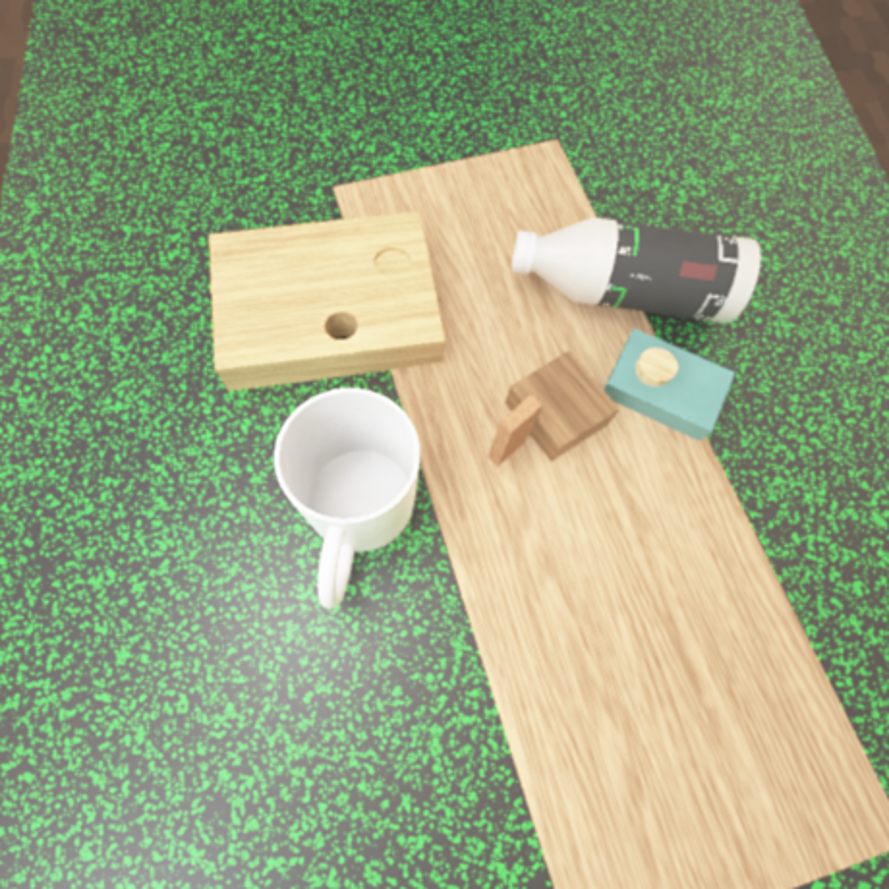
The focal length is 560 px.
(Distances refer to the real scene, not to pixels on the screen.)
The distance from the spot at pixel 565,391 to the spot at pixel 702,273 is 0.133 m.
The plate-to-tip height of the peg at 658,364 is 0.009 m.
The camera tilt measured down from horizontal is 67°.
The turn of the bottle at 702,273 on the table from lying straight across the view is 8°.
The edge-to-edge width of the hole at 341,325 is 0.025 m.
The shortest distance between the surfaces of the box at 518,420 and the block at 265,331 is 0.081 m.
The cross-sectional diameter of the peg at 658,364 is 0.028 m.
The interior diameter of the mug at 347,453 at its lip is 0.078 m.
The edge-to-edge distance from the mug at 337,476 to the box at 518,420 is 0.058 m.
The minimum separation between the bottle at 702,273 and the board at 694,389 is 0.017 m.
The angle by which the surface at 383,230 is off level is 0°.
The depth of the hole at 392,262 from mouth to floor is 0.005 m.
